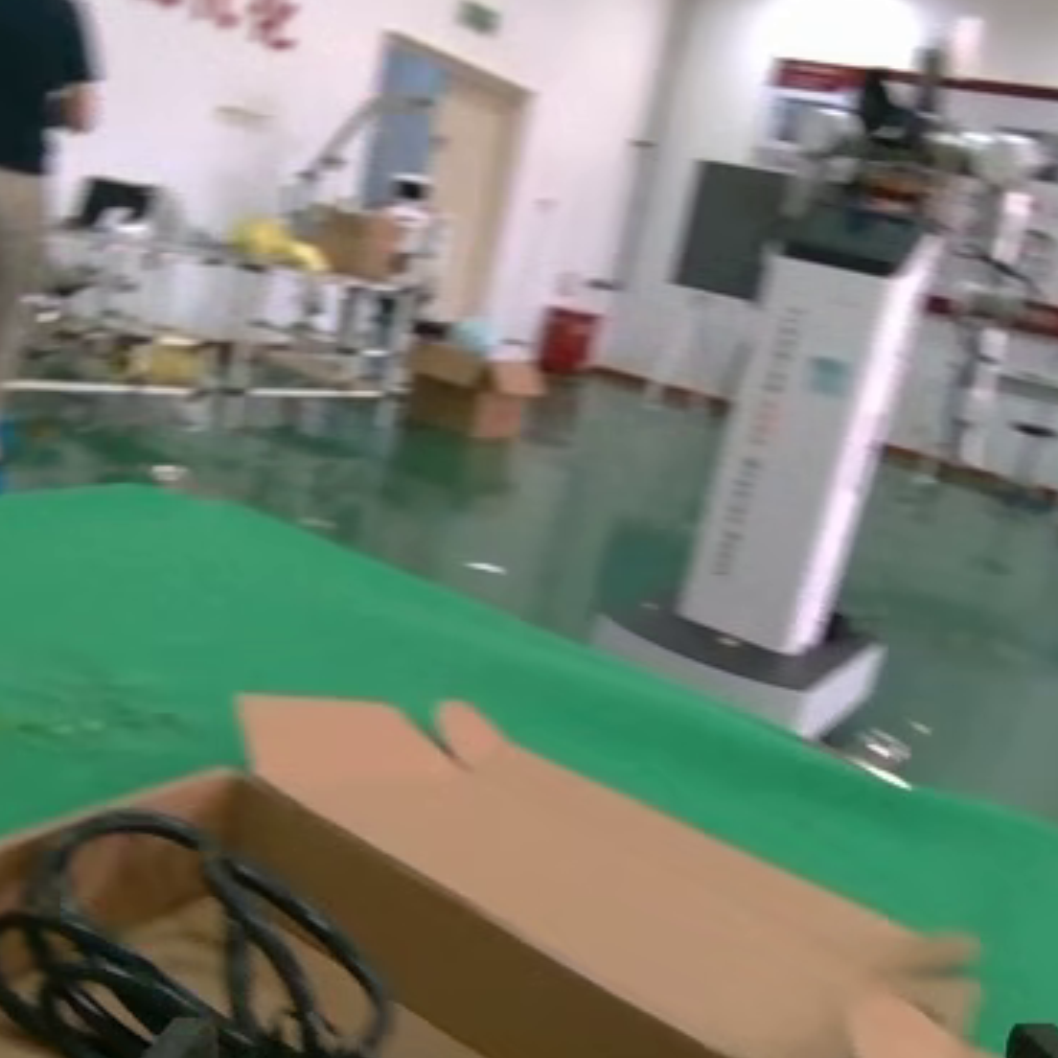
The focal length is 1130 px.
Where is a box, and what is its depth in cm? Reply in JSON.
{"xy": [467, 395], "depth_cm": 562.7}
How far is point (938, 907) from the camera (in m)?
0.57
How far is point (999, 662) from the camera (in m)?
3.73
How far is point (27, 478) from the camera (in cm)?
371.3
